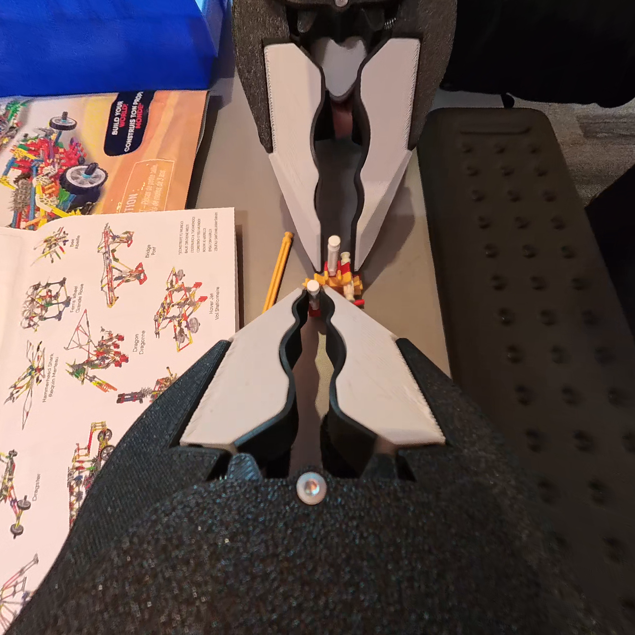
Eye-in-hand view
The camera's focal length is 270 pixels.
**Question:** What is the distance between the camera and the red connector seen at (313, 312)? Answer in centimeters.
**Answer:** 12.7 cm

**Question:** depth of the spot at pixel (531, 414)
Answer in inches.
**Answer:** 5.4 in

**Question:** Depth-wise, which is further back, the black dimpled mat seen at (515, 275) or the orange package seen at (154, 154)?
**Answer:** the orange package

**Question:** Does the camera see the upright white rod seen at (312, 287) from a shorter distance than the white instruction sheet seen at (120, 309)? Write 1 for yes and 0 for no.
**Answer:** 1

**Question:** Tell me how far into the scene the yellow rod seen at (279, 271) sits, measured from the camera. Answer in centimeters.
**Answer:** 18.4 cm

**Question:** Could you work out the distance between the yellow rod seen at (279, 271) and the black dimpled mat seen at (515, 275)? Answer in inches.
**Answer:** 5.9 in

